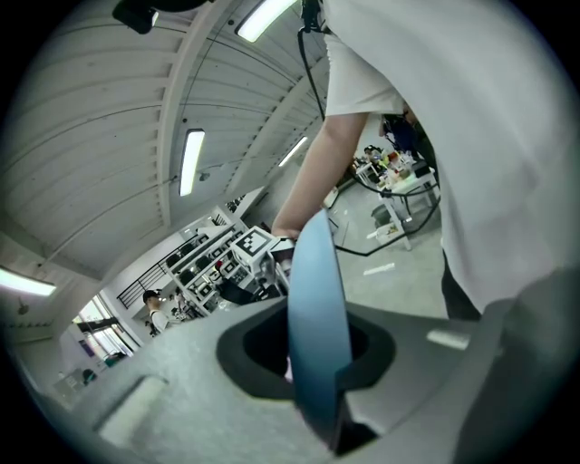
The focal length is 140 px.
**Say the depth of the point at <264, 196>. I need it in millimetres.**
It's 4554 mm away.

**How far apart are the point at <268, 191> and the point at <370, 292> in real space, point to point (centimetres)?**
Around 415.2 cm.

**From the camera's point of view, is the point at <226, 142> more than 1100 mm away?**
yes

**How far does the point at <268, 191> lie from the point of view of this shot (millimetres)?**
About 4527 mm.

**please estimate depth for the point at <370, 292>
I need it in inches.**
Approximately 55.0 in.

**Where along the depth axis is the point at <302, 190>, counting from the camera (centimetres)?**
That's 29.1 cm.

